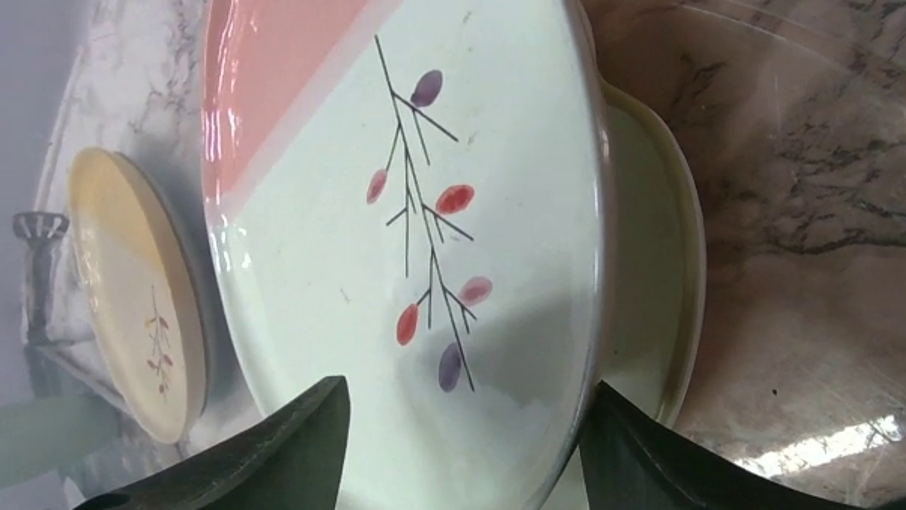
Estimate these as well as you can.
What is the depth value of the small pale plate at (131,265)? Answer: roughly 39.4 centimetres
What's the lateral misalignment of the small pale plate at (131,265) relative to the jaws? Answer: 23.1 centimetres to the left
